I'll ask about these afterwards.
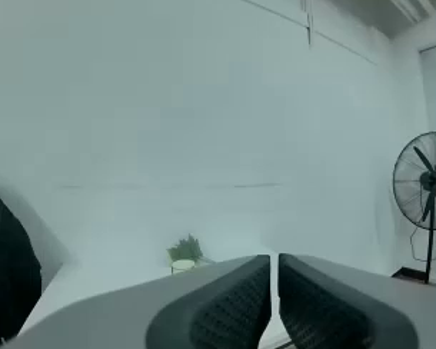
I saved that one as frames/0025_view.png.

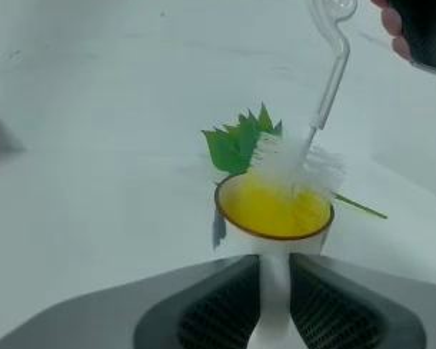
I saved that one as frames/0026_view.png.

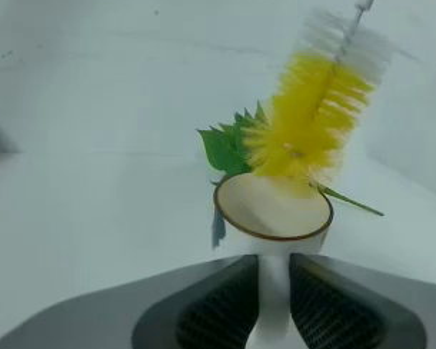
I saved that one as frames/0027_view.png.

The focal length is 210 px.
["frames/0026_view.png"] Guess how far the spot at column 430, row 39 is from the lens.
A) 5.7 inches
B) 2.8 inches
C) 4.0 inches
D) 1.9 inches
B)
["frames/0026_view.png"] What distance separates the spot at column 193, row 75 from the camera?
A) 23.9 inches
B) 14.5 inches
B)
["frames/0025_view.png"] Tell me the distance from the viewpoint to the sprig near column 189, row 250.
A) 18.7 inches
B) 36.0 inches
B)
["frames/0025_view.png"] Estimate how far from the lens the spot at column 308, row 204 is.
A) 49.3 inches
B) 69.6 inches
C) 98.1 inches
A)
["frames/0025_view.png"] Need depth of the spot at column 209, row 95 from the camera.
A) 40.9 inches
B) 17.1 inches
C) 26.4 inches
A)
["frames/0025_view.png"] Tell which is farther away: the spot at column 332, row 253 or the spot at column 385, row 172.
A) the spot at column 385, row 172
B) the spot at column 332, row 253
A)
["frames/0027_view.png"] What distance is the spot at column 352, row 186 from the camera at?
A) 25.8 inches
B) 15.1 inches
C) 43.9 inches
B)
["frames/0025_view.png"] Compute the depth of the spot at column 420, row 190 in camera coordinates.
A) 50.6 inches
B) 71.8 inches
A)
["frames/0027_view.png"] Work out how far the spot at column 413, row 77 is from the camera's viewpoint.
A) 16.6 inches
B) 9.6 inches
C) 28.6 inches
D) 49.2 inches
A)
